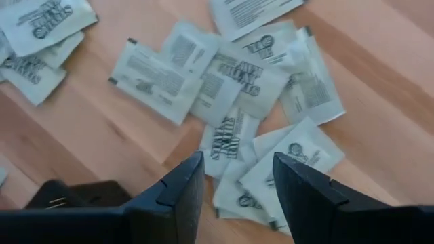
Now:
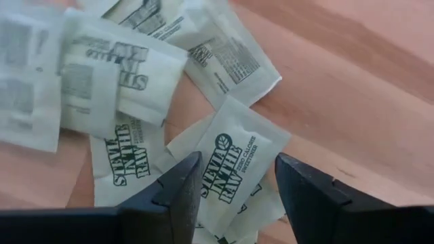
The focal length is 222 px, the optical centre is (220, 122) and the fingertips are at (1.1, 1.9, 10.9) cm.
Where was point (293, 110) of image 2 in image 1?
[346, 138]
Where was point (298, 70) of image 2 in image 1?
[358, 109]
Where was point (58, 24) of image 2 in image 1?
[212, 48]
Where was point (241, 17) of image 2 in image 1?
[326, 62]
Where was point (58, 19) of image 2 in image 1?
[212, 43]
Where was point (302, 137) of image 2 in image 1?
[348, 159]
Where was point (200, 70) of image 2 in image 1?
[286, 91]
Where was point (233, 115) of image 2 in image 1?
[306, 130]
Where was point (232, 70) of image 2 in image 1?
[309, 98]
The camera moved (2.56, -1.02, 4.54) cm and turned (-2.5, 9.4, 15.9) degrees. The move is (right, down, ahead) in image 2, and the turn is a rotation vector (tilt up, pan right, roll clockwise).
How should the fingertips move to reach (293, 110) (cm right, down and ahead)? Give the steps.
Same point in image 1: (346, 138)
Lens distortion: small, but the point shifts too little to triangulate reliably
Estimated depth ≈ 11.4 cm
Right of the camera = (x - centre x) · depth / focal length = (293 - 220) · 11.4 / 222 = 3.7 cm
Down from the camera = (y - centre y) · depth / focal length = (110 - 122) · 11.4 / 222 = -0.6 cm
From the fingertips = (right, down, depth) - fingertips = (3.7, -0.6, 11.4) - (1.1, 1.9, 10.9) = (2.6, -2.5, 0.5) cm
Would the fingertips close on that exact spot? no
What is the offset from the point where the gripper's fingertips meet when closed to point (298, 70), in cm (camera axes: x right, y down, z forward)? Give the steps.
Same point in image 1: (358, 109)
Lens distortion: small
With the camera's turn undone = (358, 109) rotated by (2.5, -9.4, -15.9) degrees = (304, 71)
Shift in x = 304 - 298 = 6 px, too small to triangulate
Estimated depth ≈ 11.1 cm
Right of the camera = (x - centre x) · depth / focal length = (298 - 220) · 11.1 / 222 = 3.9 cm
Down from the camera = (y - centre y) · depth / focal length = (70 - 122) · 11.1 / 222 = -2.6 cm
From the fingertips = (right, down, depth) - fingertips = (3.9, -2.6, 11.1) - (1.1, 1.9, 10.9) = (2.8, -4.5, 0.2) cm
Would the fingertips close on that exact spot? no
